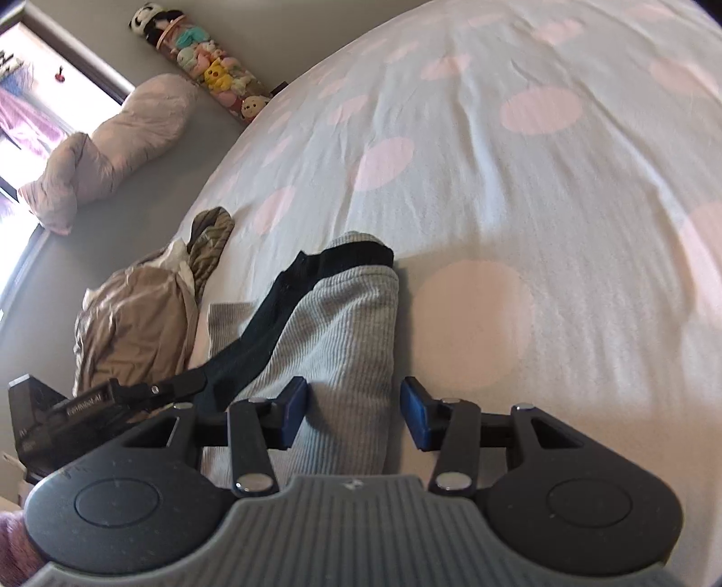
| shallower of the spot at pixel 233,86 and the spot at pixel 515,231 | spot at pixel 515,231 |
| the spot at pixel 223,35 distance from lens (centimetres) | 143.2 |
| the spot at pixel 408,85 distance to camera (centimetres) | 34.8 |
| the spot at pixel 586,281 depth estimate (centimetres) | 12.9 |
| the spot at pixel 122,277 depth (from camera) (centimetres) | 42.6 |
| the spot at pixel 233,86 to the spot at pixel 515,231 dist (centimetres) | 206.5 |
